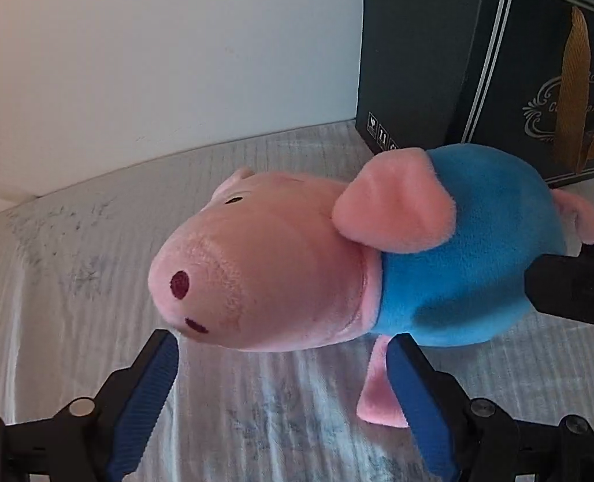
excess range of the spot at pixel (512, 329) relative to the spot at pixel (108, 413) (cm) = 9.1
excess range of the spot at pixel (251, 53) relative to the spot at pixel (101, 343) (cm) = 6.0
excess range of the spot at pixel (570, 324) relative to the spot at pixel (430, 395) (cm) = 7.7
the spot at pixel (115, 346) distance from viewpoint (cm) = 15.9
